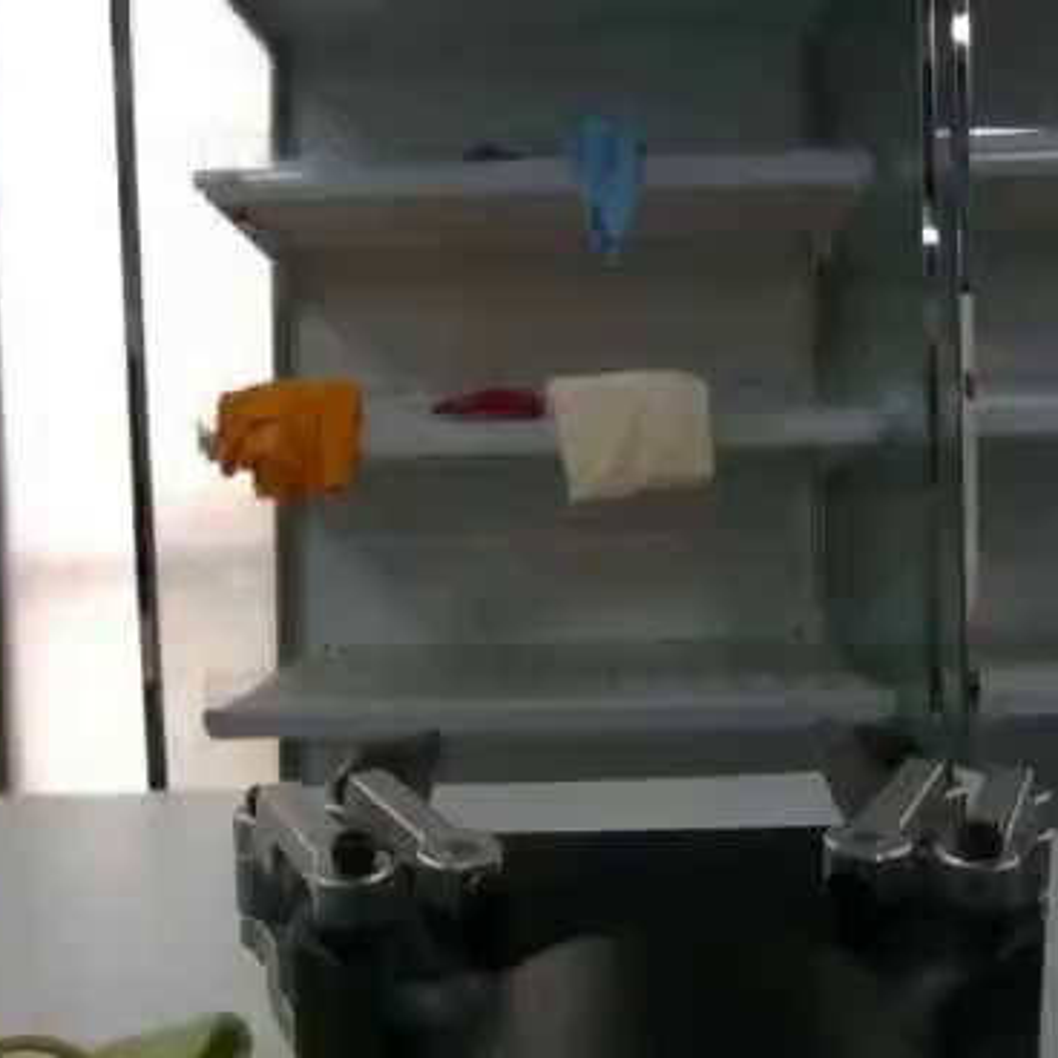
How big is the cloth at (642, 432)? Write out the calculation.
Real size ~ 19.3 cm
Edges: (557, 441), (709, 426)
Size in the image = sqrt((709 - 557)**2 + (441 - 426)**2) = 153 px
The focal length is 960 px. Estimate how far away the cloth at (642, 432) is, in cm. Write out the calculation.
Distance = focal length * real size / size in the image = 960 * 19.3 / 153 = 121.1 cm
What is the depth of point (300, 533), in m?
1.587
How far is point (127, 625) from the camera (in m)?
1.845
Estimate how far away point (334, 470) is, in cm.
120.3
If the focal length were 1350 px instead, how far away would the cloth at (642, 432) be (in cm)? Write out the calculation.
Distance = focal length * real size / size in the image = 1350 * 19.3 / 153 = 170.3 cm
